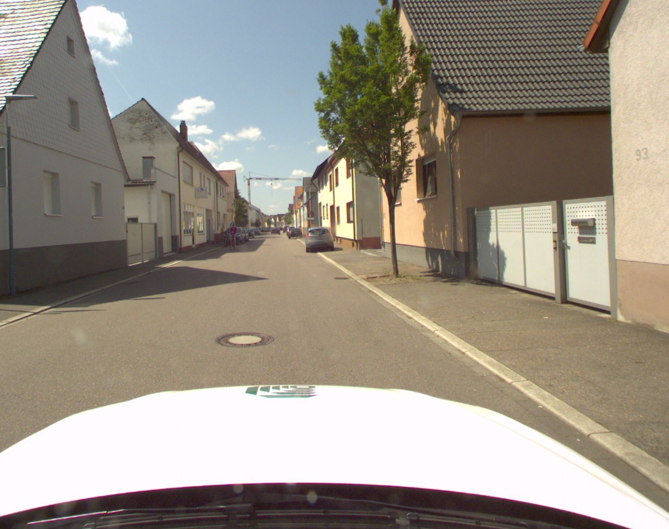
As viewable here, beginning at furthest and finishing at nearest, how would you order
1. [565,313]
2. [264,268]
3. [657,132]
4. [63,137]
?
[264,268] > [63,137] > [565,313] > [657,132]

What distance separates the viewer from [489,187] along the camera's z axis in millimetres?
11321

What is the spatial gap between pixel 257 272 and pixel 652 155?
36.0ft

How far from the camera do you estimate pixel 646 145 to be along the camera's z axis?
6031mm

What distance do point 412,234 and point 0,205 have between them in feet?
40.2

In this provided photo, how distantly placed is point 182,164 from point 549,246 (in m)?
24.9

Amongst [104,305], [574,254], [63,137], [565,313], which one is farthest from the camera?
[63,137]

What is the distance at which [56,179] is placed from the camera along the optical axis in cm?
1181

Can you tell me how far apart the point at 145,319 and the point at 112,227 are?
1062cm

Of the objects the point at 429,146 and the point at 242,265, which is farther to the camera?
the point at 242,265

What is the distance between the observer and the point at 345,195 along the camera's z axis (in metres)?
28.0

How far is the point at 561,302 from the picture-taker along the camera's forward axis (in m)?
8.08

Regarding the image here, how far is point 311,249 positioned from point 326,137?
16.1 m

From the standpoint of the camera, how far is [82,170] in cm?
1331

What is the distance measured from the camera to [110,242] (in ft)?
50.8

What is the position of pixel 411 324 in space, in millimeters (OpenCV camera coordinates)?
(1120, 890, 6977)

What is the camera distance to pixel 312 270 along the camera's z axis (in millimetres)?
15179

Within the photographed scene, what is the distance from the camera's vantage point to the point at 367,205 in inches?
964

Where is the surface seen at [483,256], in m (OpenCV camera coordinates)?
(3.46, -0.25, 10.92)

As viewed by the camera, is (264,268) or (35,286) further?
(264,268)

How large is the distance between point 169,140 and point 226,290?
1958 centimetres

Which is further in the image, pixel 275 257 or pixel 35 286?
pixel 275 257

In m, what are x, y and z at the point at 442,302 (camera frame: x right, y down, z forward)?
(1.96, 0.66, 8.55)
